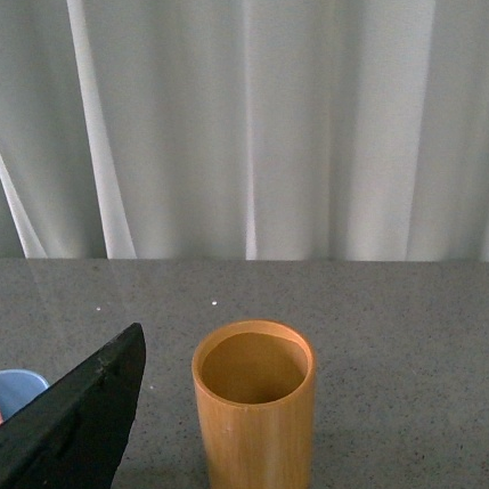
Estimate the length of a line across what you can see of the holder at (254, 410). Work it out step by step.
Actual span ≈ 7.6 cm
Edges: (197, 410), (314, 410)
Apparent span = 314 - 197 = 117 px
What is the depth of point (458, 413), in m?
0.415
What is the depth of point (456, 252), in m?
0.653
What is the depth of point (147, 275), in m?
0.616
